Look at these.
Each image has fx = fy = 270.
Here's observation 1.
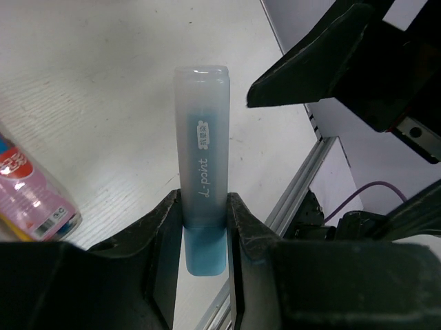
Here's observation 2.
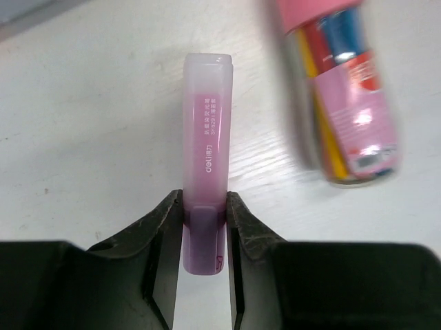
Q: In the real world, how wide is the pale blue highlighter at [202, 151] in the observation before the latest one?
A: 0.023 metres
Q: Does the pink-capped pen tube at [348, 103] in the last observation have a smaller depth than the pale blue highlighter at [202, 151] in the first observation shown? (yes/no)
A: No
